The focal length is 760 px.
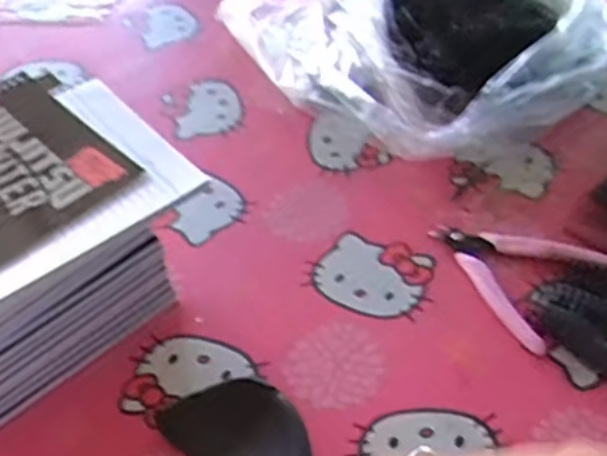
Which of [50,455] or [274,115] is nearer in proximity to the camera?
[50,455]

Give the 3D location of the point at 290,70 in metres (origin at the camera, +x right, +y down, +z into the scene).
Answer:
(-0.012, -0.146, 0.702)

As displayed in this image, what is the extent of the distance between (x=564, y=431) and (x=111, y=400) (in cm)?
28.7

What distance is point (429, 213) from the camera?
1.957 ft

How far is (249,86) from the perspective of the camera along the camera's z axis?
70.8 cm

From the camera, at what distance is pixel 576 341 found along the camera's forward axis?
1.680 ft

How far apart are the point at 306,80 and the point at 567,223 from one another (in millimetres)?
256

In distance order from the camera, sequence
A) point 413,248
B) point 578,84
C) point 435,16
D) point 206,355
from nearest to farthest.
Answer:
1. point 206,355
2. point 413,248
3. point 578,84
4. point 435,16

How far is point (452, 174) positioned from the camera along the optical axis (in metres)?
0.626

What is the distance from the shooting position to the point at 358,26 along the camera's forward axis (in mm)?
721

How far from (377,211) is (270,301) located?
0.381ft

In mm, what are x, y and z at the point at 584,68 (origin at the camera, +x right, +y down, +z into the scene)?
(243, -138, 670)

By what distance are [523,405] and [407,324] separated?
0.092 m

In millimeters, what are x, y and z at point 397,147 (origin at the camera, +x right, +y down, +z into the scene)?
(78, -67, 637)

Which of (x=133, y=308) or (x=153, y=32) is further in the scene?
(x=153, y=32)

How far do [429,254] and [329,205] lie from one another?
0.089 meters

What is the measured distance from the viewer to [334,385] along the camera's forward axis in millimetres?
498

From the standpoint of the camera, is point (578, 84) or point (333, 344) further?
point (578, 84)

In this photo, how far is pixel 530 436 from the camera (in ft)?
1.556

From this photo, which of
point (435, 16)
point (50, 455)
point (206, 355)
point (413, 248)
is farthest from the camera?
point (435, 16)

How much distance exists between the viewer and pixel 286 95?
2.271 ft

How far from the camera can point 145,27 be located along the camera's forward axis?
0.787 meters

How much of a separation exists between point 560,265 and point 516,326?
63mm
